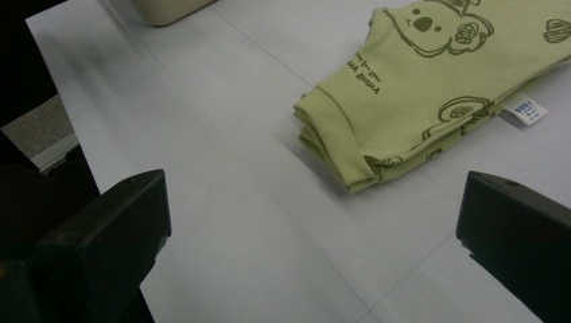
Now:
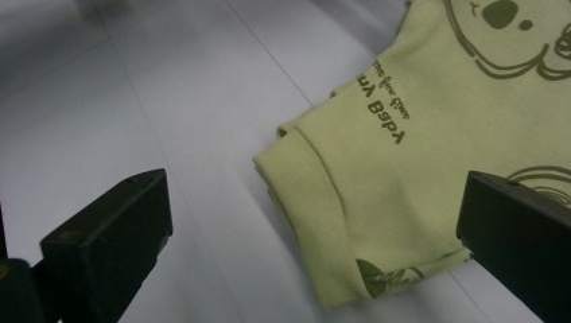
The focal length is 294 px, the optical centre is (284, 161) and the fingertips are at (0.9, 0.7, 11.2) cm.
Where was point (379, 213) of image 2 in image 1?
[371, 131]
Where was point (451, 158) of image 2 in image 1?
[408, 100]
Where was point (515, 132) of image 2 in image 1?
[441, 83]
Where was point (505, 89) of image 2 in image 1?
[432, 62]
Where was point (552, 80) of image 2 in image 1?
[456, 54]
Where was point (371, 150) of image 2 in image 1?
[361, 96]
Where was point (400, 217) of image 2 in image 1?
[384, 133]
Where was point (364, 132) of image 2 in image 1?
[356, 88]
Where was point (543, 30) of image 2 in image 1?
[447, 30]
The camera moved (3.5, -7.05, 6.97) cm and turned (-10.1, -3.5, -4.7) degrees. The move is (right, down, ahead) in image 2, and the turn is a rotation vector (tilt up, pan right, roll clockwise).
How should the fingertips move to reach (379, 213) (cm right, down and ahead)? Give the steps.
Same point in image 1: (371, 131)
Lens distortion: small
Without the rotation = (371, 131) rotated by (10.1, 3.5, 4.7) degrees = (399, 84)
Parallax in y = 84 - 213 = -129 px
Pixels from centre = 84 - 161 = -77 px
Depth = (focal length * move down - pixels from centre * move ahead) / parallax = (294 * (-7.05) - (-77) * 6.97) / (-129) = (-2072.7 - (-536.69)) / (-129) = -1536.01 / (-129) = 11.9 cm
Right of the camera = (x - centre x) * depth / focal length = (379 - 284) * 11.9 / 294 = 3.8 cm
Down from the camera = (y - centre y) * depth / focal length = (213 - 161) * 11.9 / 294 = 2.1 cm
From the fingertips = (right, down, depth) - fingertips = (3.8, 2.1, 11.9) - (0.9, 0.7, 11.2) = (2.9, 1.4, 0.7) cm
Between the fingers? maybe
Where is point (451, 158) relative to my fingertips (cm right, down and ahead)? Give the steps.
Same point in image 1: (408, 100)
Lens distortion: small
Without the rotation = (408, 100) rotated by (10.1, 3.5, 4.7) degrees = (444, 53)
Parallax in y = 53 - 158 = -105 px
Pixels from centre = 53 - 161 = -108 px
Depth = (focal length * move down - pixels from centre * move ahead) / parallax = (294 * (-7.05) - (-108) * 6.97) / (-105) = (-2072.7 - (-752.76)) / (-105) = -1319.94 / (-105) = 12.6 cm
Right of the camera = (x - centre x) * depth / focal length = (451 - 284) * 12.6 / 294 = 7.2 cm
Down from the camera = (y - centre y) * depth / focal length = (158 - 161) * 12.6 / 294 = -0.1 cm
From the fingertips = (right, down, depth) - fingertips = (7.2, -0.1, 12.6) - (0.9, 0.7, 11.2) = (6.3, -0.8, 1.4) cm
Between the fingers? no
